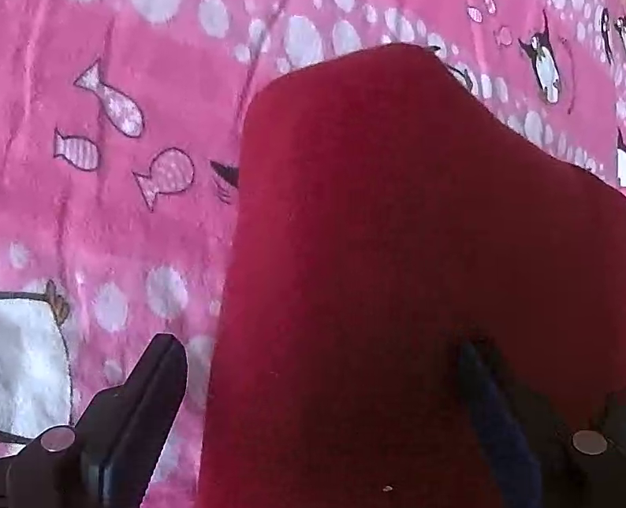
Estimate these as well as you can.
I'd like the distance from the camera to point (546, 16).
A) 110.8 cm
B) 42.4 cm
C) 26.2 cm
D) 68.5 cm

C) 26.2 cm

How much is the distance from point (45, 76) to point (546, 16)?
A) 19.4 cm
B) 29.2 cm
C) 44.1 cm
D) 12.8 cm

B) 29.2 cm

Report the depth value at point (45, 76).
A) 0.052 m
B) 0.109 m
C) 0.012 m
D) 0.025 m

B) 0.109 m

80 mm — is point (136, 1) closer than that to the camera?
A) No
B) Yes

A) No

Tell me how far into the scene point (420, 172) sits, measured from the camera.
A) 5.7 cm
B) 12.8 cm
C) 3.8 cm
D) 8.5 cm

B) 12.8 cm

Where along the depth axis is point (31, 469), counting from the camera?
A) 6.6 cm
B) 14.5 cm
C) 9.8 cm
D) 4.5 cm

A) 6.6 cm

